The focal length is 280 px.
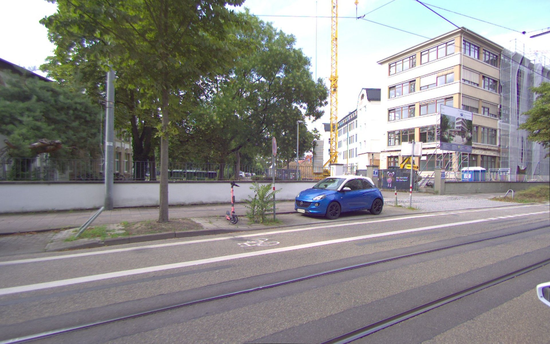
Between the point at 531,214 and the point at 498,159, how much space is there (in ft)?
141

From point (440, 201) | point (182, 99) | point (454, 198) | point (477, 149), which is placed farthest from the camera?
point (477, 149)

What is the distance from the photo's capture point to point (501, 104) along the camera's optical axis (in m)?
47.0

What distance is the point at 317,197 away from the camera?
967 centimetres

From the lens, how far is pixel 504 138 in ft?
146

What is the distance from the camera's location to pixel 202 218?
8.70 m

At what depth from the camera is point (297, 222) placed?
889 cm

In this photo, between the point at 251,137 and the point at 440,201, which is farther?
the point at 251,137

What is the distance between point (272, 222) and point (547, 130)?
27.2 metres

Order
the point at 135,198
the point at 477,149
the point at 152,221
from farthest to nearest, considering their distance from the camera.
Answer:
the point at 477,149, the point at 135,198, the point at 152,221

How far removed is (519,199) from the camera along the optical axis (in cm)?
1838

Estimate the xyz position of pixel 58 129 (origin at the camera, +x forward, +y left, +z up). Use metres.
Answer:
(13.83, 10.73, 2.09)

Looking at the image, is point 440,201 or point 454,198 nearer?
point 440,201

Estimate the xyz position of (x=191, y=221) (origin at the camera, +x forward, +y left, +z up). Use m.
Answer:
(8.02, 2.44, -1.29)

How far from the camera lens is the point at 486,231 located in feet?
24.4

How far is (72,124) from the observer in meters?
14.4

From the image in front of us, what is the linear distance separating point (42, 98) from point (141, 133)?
7.58 m

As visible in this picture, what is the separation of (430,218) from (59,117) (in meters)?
17.2

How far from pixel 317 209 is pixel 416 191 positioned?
15841mm

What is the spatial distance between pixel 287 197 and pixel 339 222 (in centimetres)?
585

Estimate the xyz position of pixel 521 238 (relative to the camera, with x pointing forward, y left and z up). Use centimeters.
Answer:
(677, -587, -148)

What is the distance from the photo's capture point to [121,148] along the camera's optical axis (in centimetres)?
3317

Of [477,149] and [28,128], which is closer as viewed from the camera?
[28,128]
